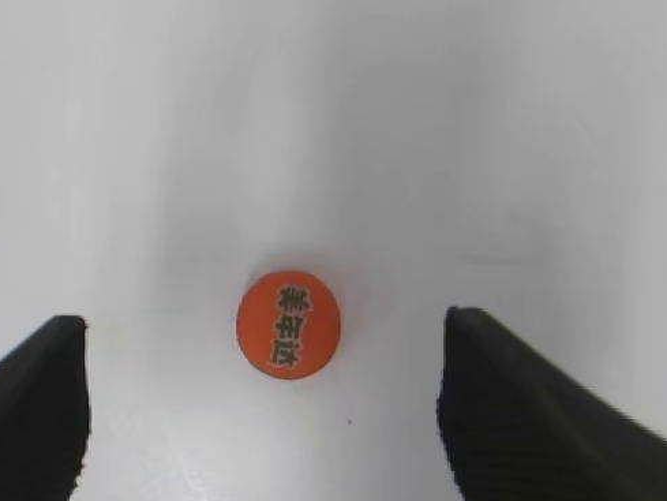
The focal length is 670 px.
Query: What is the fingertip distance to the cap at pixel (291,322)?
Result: 2.0 in
